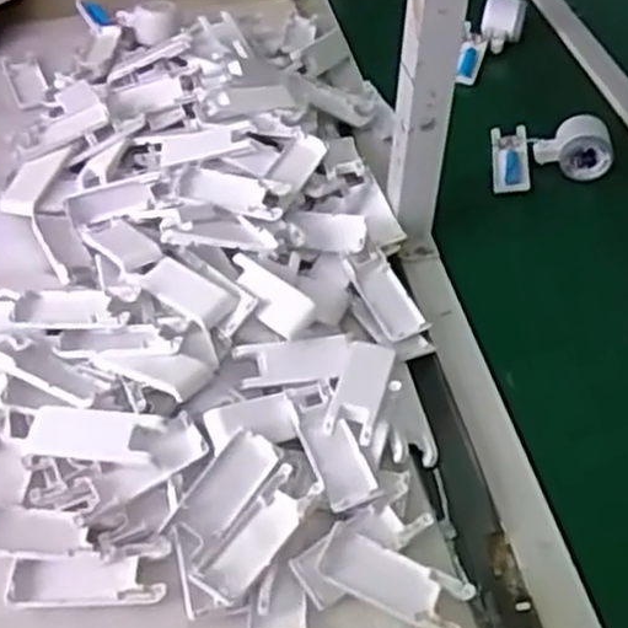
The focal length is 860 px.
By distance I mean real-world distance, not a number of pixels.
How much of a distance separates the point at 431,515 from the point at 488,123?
0.484 meters

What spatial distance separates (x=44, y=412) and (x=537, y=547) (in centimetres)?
38.2

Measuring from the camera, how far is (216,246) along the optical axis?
0.762m

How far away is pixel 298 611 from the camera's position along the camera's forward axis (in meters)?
0.606

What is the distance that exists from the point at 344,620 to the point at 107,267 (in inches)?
13.82

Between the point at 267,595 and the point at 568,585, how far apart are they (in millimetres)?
214

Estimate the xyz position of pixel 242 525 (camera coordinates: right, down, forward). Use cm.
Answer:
(-4.8, 14.4, 63.6)

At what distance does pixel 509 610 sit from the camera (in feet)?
2.059

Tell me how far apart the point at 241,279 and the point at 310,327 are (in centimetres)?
7.1

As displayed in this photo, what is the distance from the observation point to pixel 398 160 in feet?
2.633

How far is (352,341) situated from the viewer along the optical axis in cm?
73.3

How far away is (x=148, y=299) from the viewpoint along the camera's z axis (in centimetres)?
73.9

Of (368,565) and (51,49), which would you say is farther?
(51,49)

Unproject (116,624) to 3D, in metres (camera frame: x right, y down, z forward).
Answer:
(-0.128, 0.200, 0.612)

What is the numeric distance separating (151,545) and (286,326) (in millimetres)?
193

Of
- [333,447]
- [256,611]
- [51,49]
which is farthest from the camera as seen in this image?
[51,49]

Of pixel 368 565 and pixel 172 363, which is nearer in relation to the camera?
pixel 368 565

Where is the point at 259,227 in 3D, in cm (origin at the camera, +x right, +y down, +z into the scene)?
(-4.8, -8.0, 78.0)

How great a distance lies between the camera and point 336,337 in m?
0.737

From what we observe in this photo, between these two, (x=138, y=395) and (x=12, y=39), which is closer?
(x=138, y=395)

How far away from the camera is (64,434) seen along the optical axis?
670mm

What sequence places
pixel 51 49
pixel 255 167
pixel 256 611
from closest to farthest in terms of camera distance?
pixel 256 611
pixel 255 167
pixel 51 49

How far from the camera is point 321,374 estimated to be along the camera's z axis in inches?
28.11
